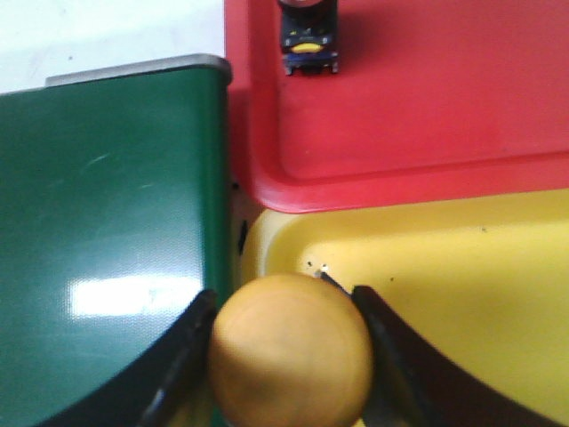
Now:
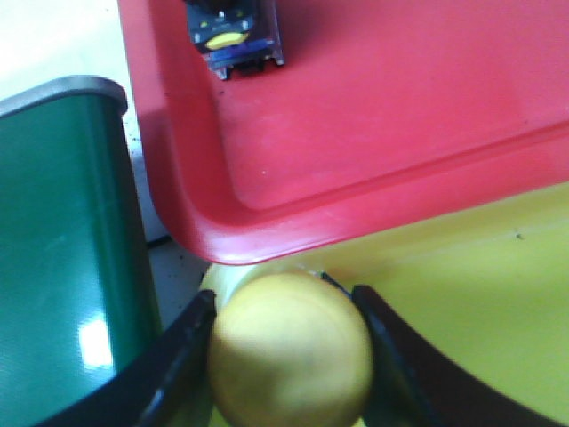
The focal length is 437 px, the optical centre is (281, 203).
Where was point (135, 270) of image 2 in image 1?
[225, 196]
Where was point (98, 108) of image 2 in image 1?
[215, 80]
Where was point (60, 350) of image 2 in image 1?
[170, 238]
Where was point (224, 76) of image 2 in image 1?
[289, 72]
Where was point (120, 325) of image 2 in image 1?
[213, 229]
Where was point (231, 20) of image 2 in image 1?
[315, 35]
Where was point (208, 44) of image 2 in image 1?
[293, 48]
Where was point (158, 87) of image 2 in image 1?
[245, 72]
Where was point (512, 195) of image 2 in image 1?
[485, 197]
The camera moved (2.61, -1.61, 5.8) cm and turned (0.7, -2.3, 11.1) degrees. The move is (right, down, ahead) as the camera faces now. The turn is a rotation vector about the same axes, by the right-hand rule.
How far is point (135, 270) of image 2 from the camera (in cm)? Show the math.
In image 1: (225, 196)
Lens distortion: small
With the camera's turn undone = (225, 196) rotated by (-0.7, 2.3, -11.1) degrees = (243, 211)
Parallax in x = 243 - 135 = 108 px
Pixels from centre = 243 - 281 = -38 px
Depth = (focal length · move right - pixels from centre · move ahead) / parallax = (437 · 2.61 - (-38) · 5.8) / 108 = (1140.57 - (-220.4)) / 108 = 1360.97 / 108 = 12.6 cm
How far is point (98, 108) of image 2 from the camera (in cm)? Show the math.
In image 1: (215, 80)
Lens distortion: small
With the camera's turn undone = (215, 80) rotated by (-0.7, 2.3, -11.1) degrees = (211, 100)
Parallax in x = 211 - 98 = 113 px
Pixels from centre = 211 - 281 = -70 px
Depth = (focal length · move right - pixels from centre · move ahead) / parallax = (437 · 2.61 - (-70) · 5.8) / 113 = (1140.57 - (-406)) / 113 = 1546.57 / 113 = 13.7 cm
